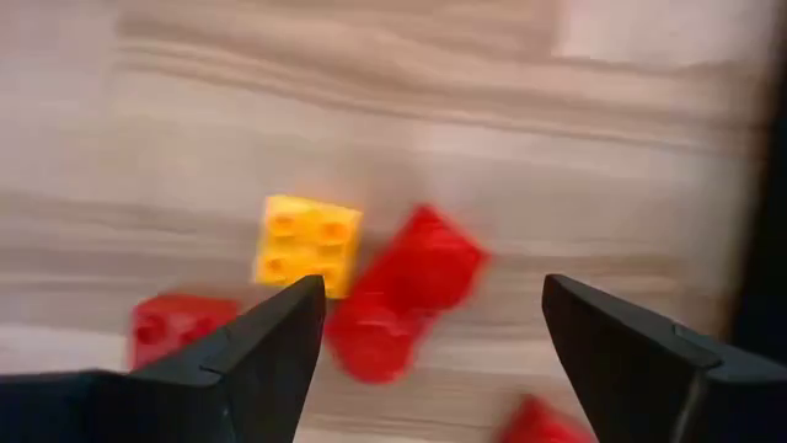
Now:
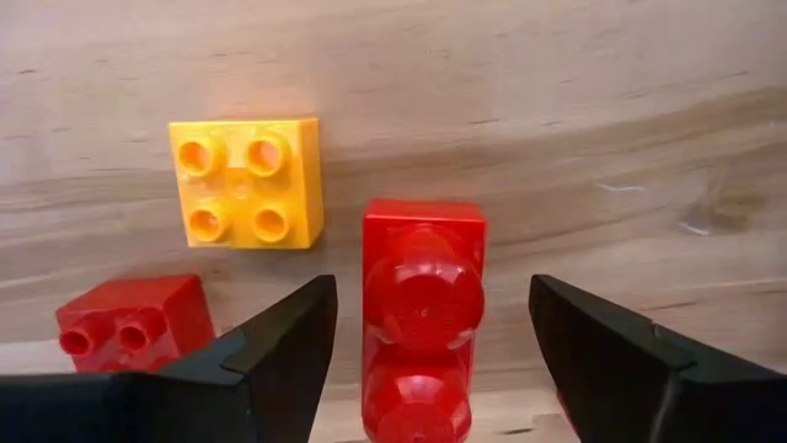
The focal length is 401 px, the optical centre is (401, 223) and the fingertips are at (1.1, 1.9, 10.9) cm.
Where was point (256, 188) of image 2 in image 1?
[315, 252]
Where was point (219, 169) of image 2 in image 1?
[295, 234]
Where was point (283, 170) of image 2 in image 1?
[337, 243]
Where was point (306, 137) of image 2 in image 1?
[355, 224]
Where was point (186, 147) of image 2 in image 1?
[279, 215]
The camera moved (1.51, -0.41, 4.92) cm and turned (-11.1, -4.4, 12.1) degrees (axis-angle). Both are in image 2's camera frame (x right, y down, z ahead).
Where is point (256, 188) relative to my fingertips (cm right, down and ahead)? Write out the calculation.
In image 1: (315, 252)
Lens distortion: small
Without the rotation = (315, 252) rotated by (11.1, 4.4, -12.1) degrees = (346, 189)
Disparity in x = 346 - 256 = 90 px
Pixels from centre = 346 - 401 = -55 px
Depth = (focal length × move right - pixels from centre × move ahead) / disparity = (401 × 1.51 - (-55) × 4.92) / 90 = (605.51 - (-270.6)) / 90 = 876.11 / 90 = 9.7 cm
Right of the camera = (x - centre x) × depth / focal length = (256 - 401) × 9.7 / 401 = -3.5 cm
Down from the camera = (y - centre y) × depth / focal length = (188 - 223) × 9.7 / 401 = -0.8 cm
From the fingertips = (right, down, depth) - fingertips = (-3.5, -0.8, 9.7) - (1.1, 1.9, 10.9) = (-4.6, -2.7, -1.2) cm
Would closing now pinch that exact spot? no
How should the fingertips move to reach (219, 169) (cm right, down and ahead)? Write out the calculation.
In image 1: (295, 234)
Lens distortion: small
Without the rotation = (295, 234) rotated by (11.1, 4.4, -12.1) degrees = (323, 175)
Disparity in x = 323 - 219 = 104 px
Pixels from centre = 323 - 401 = -78 px
Depth = (focal length × move right - pixels from centre × move ahead) / disparity = (401 × 1.51 - (-78) × 4.92) / 104 = (605.51 - (-383.76)) / 104 = 989.27 / 104 = 9.5 cm
Right of the camera = (x - centre x) × depth / focal length = (219 - 401) × 9.5 / 401 = -4.3 cm
Down from the camera = (y - centre y) × depth / focal length = (169 - 223) × 9.5 / 401 = -1.3 cm
From the fingertips = (right, down, depth) - fingertips = (-4.3, -1.3, 9.5) - (1.1, 1.9, 10.9) = (-5.4, -3.2, -1.4) cm
Would closing now pinch that exact spot? no
